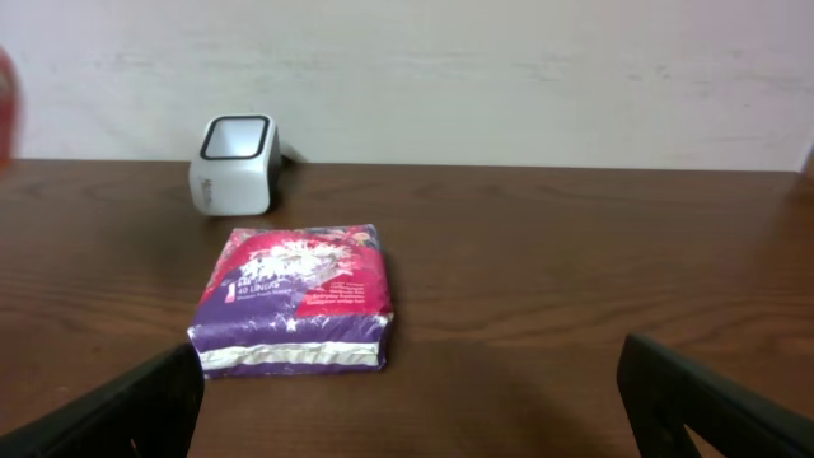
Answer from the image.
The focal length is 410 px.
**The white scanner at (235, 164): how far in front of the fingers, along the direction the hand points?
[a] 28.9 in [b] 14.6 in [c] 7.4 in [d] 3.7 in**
[b]

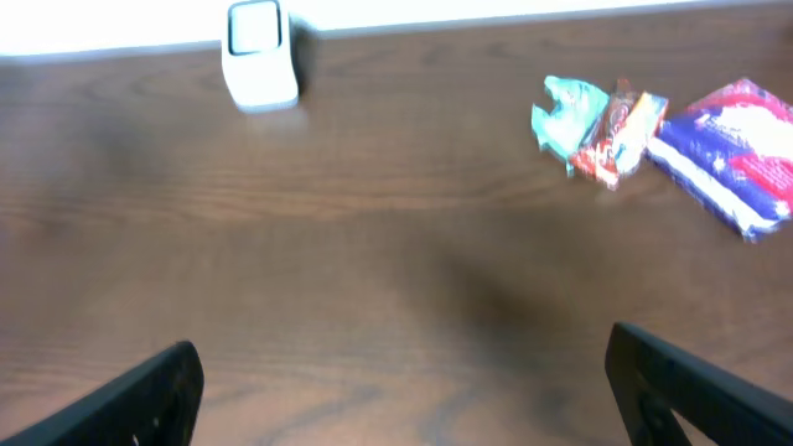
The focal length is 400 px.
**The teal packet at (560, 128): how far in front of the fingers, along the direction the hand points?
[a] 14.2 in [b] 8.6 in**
[a]

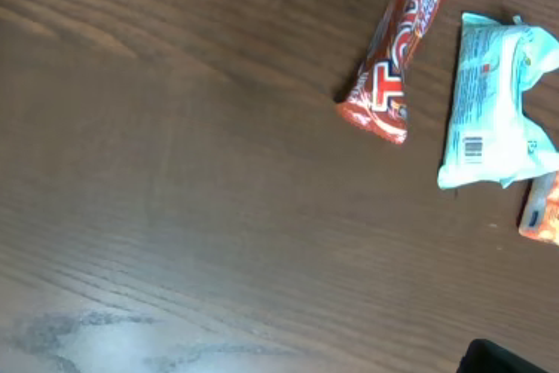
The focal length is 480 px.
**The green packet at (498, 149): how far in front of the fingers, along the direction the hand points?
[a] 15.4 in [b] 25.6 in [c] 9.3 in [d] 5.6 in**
[c]

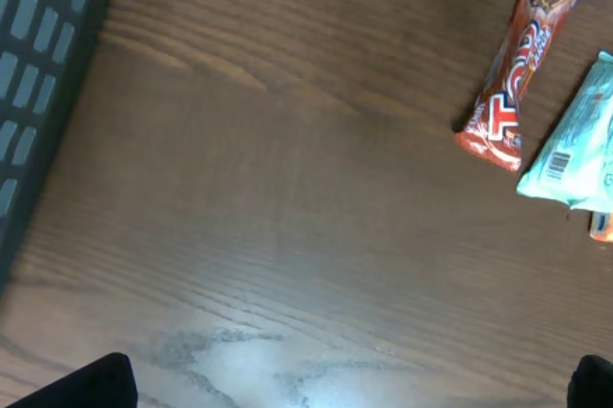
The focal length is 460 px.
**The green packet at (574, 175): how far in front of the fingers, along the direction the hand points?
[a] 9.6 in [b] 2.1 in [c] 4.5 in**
[a]

